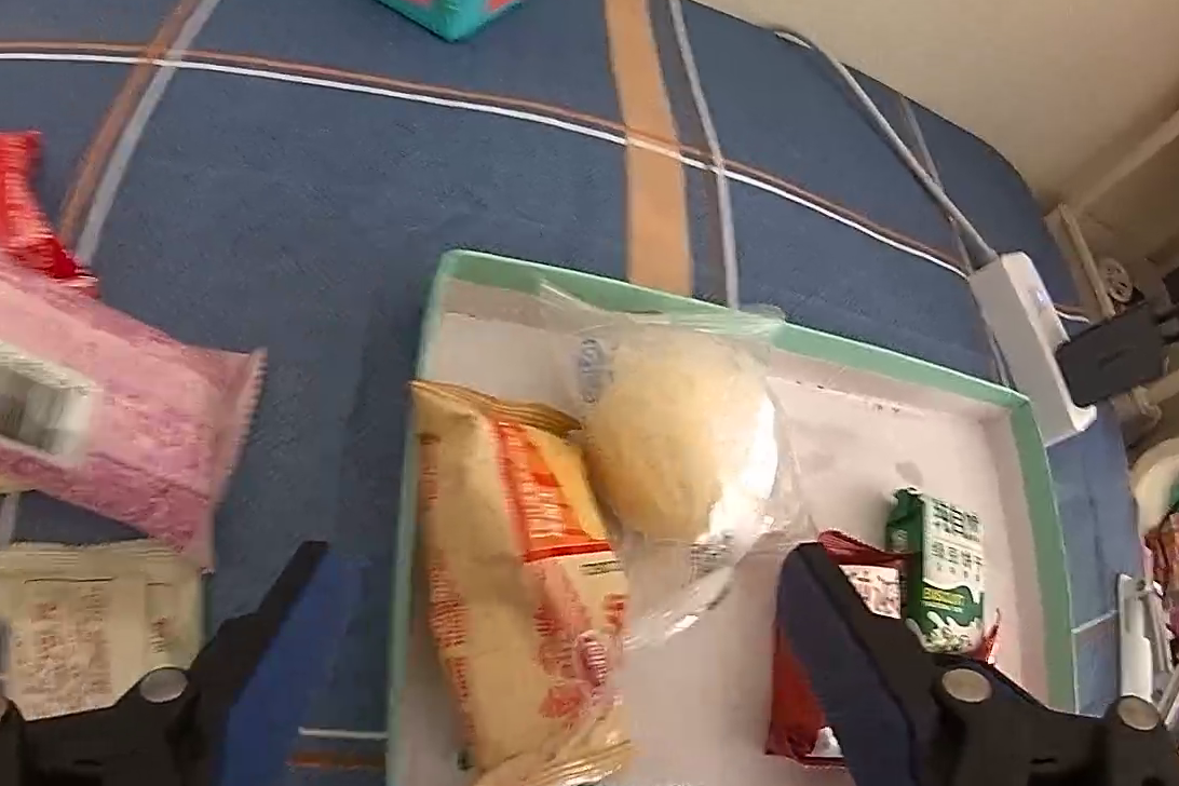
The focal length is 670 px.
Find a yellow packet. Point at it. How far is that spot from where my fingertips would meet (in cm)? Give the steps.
Where the fingertips would meet: pixel (557, 549), depth ≈ 13.1 cm
Yellow packet: pixel (528, 586), depth ≈ 14.0 cm
Ahead = object depth − fingertip depth = 14.0 − 13.1 = 0.9 cm
Right of the fingertips ≈ -0.6 cm
Down from the fingertips ≈ 1.1 cm
Total distance = √(ahead² + right² + down²) = √(0.9² + (-0.6)² + 1.1²) = 1.5 cm
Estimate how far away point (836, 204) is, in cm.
31.1
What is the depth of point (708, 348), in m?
0.188
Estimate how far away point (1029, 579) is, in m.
0.251
